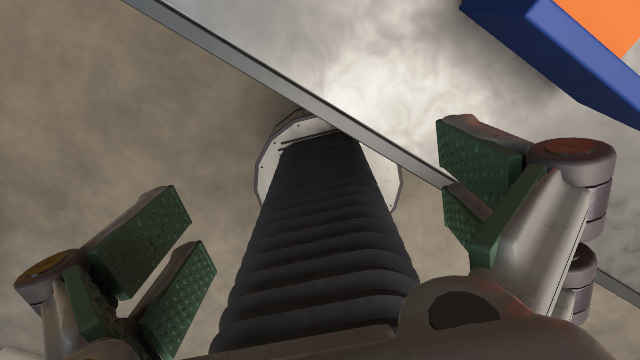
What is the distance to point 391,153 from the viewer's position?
45.3 centimetres

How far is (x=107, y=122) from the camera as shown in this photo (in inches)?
50.67

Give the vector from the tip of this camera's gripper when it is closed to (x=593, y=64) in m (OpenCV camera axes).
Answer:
(0.221, -0.103, 0.099)

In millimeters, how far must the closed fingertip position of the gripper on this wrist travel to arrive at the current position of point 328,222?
407

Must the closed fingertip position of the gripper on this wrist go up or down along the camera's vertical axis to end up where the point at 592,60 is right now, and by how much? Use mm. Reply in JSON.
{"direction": "up", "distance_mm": 106}

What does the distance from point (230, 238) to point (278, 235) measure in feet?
3.719

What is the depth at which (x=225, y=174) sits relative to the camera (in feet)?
4.566

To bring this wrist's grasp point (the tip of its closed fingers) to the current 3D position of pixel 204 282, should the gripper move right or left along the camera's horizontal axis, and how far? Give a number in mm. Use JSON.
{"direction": "left", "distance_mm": 50}

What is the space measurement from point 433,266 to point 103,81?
1.859m

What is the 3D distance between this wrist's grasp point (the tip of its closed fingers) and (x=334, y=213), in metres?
0.414

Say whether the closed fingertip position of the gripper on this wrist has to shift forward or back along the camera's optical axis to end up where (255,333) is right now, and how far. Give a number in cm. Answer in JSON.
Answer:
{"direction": "forward", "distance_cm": 21.5}

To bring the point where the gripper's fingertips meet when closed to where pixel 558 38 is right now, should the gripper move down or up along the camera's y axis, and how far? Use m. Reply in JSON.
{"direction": "up", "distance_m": 0.120}

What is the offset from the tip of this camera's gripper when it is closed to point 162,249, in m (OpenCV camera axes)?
(-0.057, 0.016, -0.019)

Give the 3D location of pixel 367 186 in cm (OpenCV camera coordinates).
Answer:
(10.8, 1.5, 65.2)

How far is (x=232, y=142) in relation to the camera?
132.5cm

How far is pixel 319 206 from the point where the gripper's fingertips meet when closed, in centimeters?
45.3

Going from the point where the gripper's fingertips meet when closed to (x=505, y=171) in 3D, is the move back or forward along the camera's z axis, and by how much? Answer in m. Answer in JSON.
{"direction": "back", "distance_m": 0.055}

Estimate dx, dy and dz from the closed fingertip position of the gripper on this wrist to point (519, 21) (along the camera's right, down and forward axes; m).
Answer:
(0.165, -0.140, 0.103)

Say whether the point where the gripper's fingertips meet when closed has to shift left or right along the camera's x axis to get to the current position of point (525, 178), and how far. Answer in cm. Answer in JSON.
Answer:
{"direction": "right", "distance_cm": 4.7}

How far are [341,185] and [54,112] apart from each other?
1.410m
